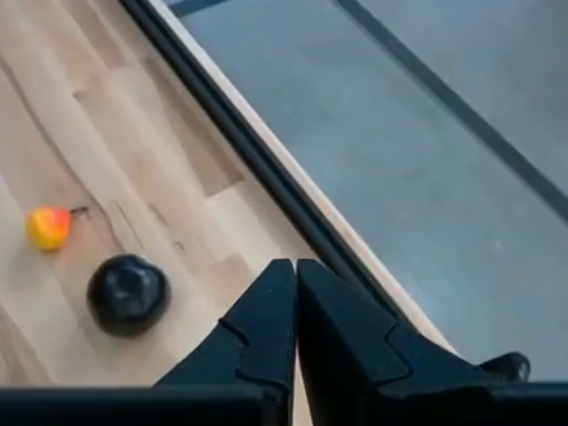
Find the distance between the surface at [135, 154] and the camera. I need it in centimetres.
44.1 centimetres.
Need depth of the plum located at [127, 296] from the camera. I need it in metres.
0.337 metres.
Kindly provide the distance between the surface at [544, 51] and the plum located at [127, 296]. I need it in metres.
2.065 metres.
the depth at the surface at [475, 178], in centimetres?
160.6 centimetres.
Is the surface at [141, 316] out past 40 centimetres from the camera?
No.
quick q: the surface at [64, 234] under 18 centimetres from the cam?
No.
